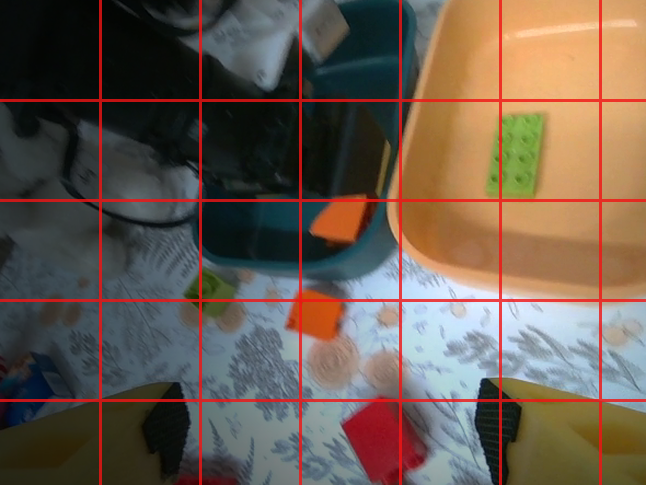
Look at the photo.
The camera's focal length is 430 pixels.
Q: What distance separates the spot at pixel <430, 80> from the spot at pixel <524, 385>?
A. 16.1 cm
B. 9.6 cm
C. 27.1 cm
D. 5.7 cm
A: C
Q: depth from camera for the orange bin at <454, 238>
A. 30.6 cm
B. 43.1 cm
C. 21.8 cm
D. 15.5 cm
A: A
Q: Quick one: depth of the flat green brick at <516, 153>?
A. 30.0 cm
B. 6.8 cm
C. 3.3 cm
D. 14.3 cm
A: A
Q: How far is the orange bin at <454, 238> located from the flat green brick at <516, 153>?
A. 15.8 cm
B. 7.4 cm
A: B
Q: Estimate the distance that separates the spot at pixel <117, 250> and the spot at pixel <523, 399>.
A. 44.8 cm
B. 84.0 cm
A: A
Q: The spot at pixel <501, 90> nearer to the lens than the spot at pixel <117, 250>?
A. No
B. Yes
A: B
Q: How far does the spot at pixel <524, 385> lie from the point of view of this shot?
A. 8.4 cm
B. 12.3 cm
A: A
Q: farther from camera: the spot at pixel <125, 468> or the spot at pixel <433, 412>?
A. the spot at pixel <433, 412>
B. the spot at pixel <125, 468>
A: A
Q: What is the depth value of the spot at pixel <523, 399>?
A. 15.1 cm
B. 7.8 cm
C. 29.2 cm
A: B
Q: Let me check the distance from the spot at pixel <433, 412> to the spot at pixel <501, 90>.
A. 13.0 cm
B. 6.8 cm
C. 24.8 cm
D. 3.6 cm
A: C
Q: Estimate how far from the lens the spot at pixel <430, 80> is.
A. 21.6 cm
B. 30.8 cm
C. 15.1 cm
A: B
